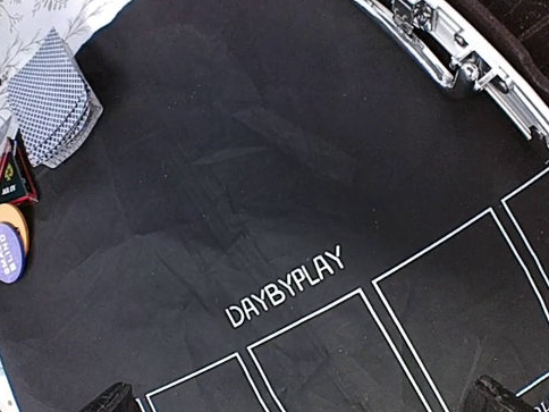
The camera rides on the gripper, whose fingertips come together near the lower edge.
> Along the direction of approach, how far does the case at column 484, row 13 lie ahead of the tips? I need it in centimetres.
9.9 centimetres
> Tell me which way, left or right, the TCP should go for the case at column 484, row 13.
right
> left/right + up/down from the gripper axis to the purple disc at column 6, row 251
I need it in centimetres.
22.3 centimetres left, 4.3 centimetres down
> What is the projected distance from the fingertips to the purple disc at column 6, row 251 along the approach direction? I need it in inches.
5.5 inches
